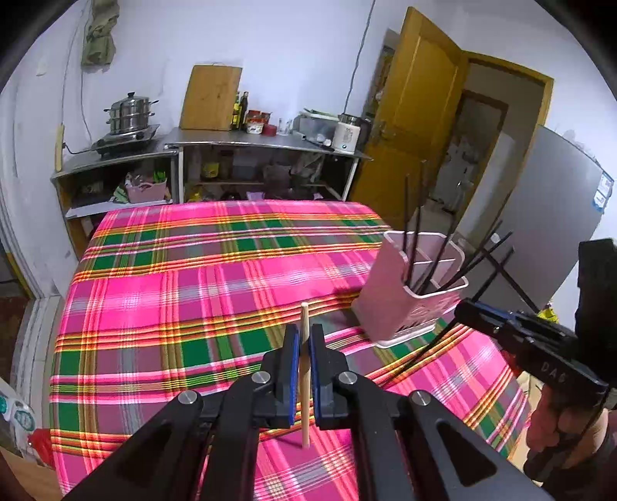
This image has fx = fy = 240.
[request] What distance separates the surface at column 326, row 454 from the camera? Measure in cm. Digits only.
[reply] 20.1
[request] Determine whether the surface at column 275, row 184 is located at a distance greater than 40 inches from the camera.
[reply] Yes
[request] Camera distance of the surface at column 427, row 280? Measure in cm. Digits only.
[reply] 31.3
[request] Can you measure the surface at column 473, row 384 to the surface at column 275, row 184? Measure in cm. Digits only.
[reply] 151.7
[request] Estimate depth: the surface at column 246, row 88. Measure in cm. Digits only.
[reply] 114.9
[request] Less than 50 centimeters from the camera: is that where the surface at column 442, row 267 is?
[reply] Yes
